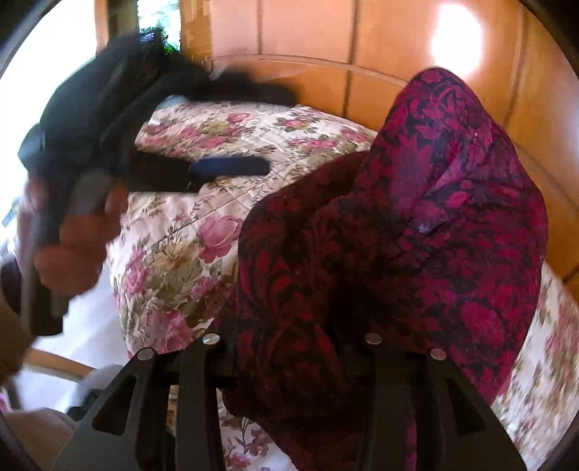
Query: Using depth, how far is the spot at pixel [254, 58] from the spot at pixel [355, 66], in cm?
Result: 46.1
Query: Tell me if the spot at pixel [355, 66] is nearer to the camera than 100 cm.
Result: Yep.
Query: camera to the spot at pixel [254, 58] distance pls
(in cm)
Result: 66.2
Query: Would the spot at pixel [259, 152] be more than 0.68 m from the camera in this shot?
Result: Nope.
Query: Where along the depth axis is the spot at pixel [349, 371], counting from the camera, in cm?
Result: 6.7
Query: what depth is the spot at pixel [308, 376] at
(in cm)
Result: 7.3
